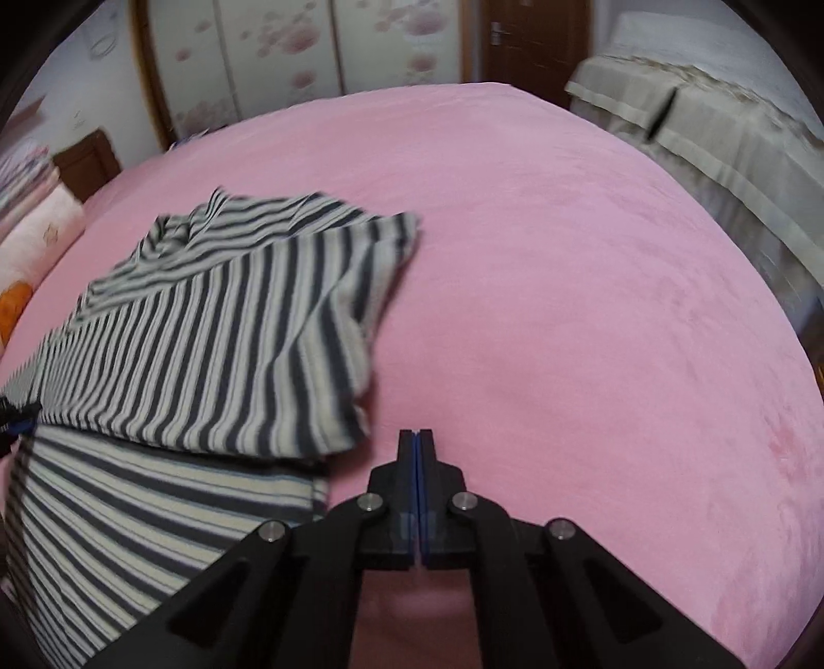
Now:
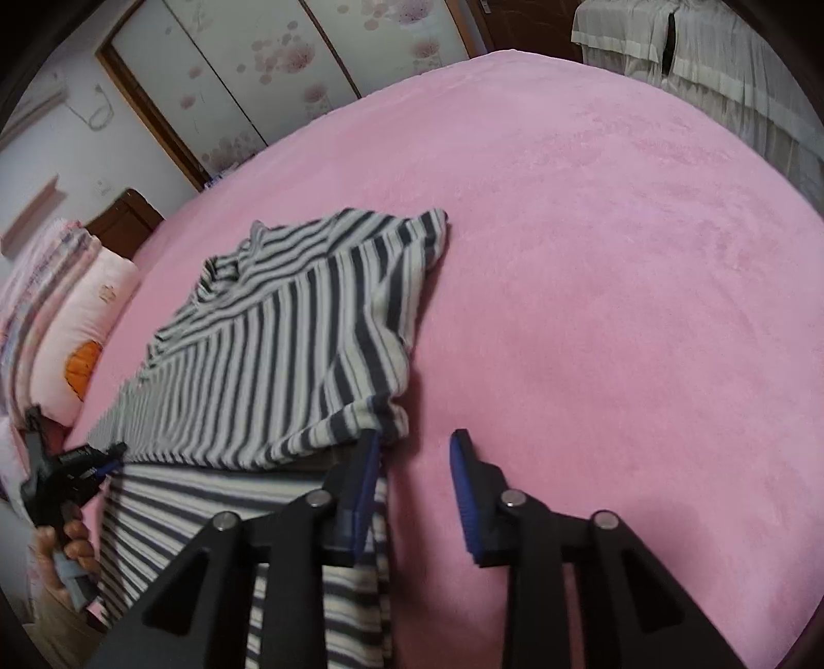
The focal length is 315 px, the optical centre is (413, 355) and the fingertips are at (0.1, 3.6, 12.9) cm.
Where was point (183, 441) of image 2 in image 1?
[101, 407]
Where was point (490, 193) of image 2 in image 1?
[466, 211]
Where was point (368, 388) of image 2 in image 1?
[328, 383]
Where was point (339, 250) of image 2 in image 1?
[302, 232]
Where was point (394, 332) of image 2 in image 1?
[358, 327]
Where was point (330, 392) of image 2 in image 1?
[281, 381]
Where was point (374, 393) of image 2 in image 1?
[335, 390]
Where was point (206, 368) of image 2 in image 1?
[137, 330]
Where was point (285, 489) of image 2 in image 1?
[210, 476]
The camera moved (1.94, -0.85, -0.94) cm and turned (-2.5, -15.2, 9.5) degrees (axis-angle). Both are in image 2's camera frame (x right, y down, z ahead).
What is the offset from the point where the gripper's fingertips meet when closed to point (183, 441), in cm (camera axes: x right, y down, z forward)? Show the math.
Same point in image 1: (101, 407)
Lens distortion: too large to triangulate
Depth by eye: about 20.1 cm
Right of the camera: about -18.9 cm
Down from the camera: about 7.1 cm
From the fingertips = (right, down, depth) - fingertips = (-18.9, 7.1, 20.1) - (0.1, 3.6, 12.9) = (-19.0, 3.5, 7.2) cm
Would the fingertips close on that exact spot? no
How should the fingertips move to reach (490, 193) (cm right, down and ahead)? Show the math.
Same point in image 1: (466, 211)
Lens distortion: too large to triangulate
Depth by eye: about 21.1 cm
Right of the camera: about 5.8 cm
Down from the camera: about -12.3 cm
From the fingertips = (right, down, depth) - fingertips = (5.8, -12.3, 21.1) - (0.1, 3.6, 12.9) = (5.7, -15.9, 8.2) cm
Would the fingertips close on that exact spot? no
